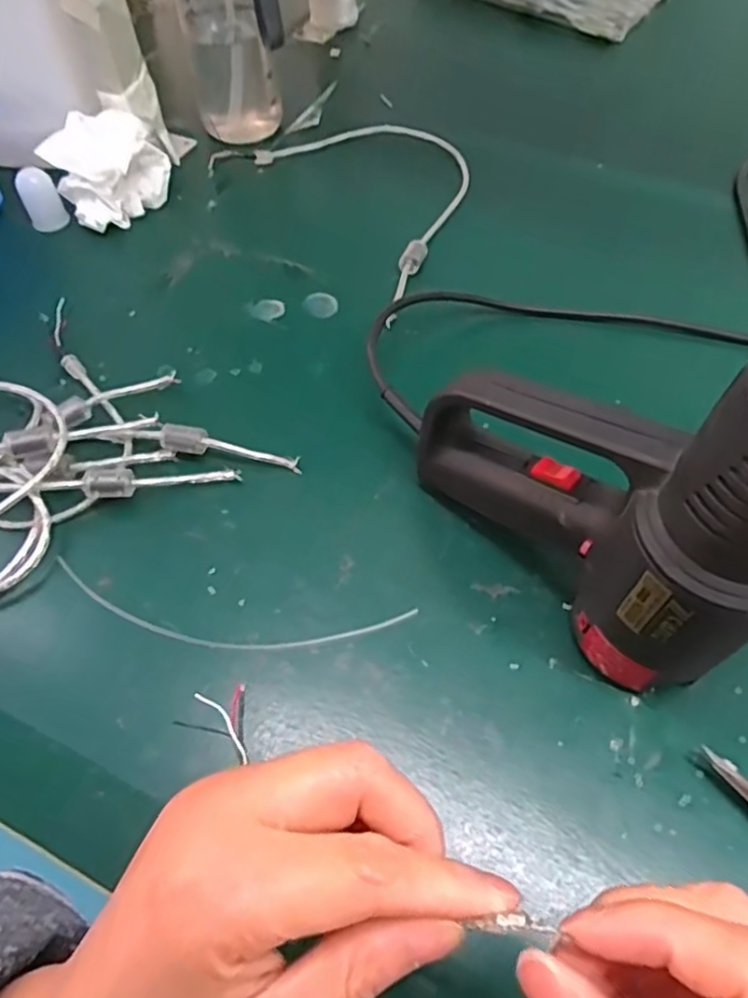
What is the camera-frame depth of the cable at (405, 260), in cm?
53.5
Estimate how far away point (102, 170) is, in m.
0.491
